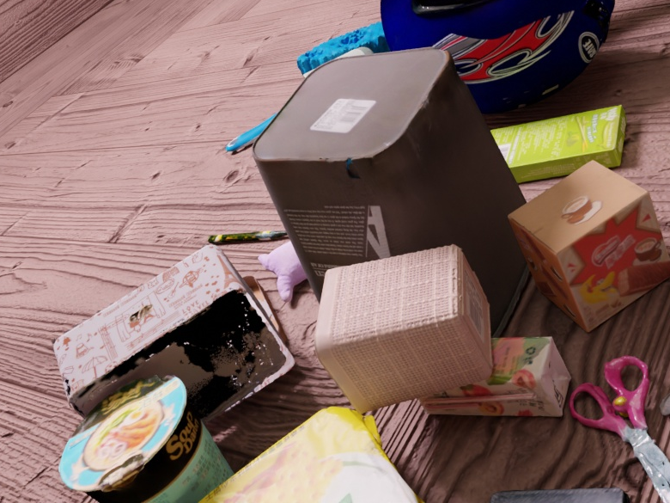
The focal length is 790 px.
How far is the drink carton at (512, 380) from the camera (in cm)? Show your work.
Opposite edges: (421, 400), (565, 400)
Physical size parallel to the image plane ≈ 11.4 cm
Apparent size = 565 - 421 = 144 px
Distance = focal length * physical size / apparent size = 790 * 11.4 / 144 = 62.5 cm
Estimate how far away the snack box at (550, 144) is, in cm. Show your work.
Opposite edges: (500, 151), (626, 128)
Physical size parallel to the image plane ≈ 14.1 cm
Apparent size = sqrt((626 - 500)^2 + (151 - 128)^2) = 128 px
Distance = focal length * physical size / apparent size = 790 * 14.1 / 128 = 87.0 cm
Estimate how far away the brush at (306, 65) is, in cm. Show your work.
Opposite edges: (224, 148), (385, 39)
Physical size parallel to the image plane ≈ 30.4 cm
Apparent size = sqrt((385 - 224)^2 + (148 - 39)^2) = 194 px
Distance = focal length * physical size / apparent size = 790 * 30.4 / 194 = 123.8 cm
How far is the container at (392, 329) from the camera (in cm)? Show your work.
Opposite edges: (315, 346), (489, 312)
Physical size parallel to the image plane ≈ 13.6 cm
Apparent size = sqrt((489 - 315)^2 + (346 - 312)^2) = 177 px
Distance = focal length * physical size / apparent size = 790 * 13.6 / 177 = 60.7 cm
